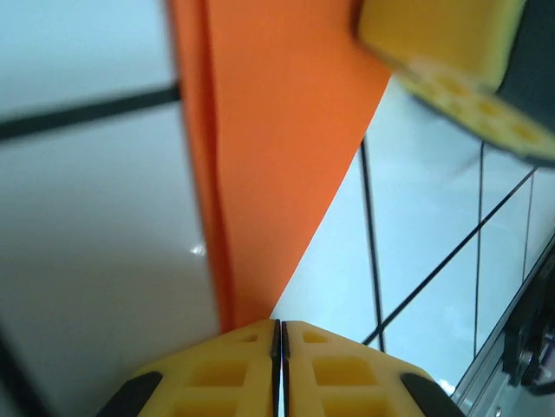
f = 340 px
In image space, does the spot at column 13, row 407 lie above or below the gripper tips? below
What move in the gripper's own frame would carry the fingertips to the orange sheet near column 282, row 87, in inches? 0.0 inches right; 2.4 inches up; 0.7 inches forward
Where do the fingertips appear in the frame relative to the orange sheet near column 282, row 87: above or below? below
